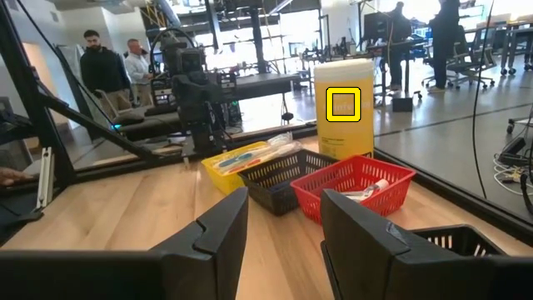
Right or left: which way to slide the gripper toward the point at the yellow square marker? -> I'm going with right.
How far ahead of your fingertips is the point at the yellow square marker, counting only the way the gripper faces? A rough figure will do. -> Approx. 38 cm.
